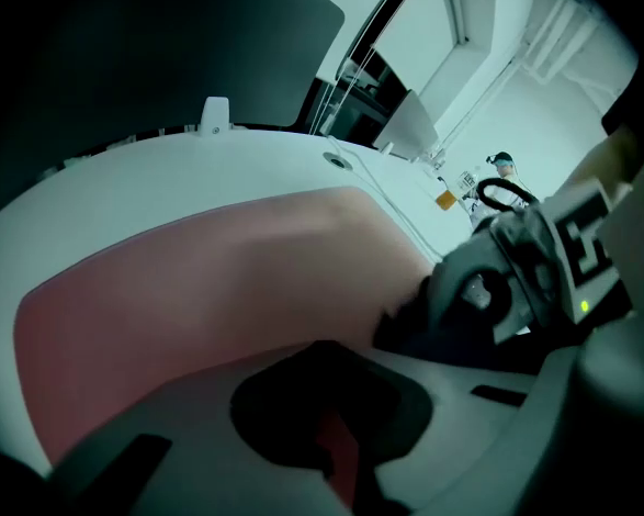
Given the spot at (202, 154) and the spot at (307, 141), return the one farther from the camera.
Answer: spot at (307, 141)
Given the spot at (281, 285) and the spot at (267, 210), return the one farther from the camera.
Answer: spot at (267, 210)
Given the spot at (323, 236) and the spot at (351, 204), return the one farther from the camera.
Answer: spot at (351, 204)
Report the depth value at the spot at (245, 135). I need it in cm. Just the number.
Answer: 22.5
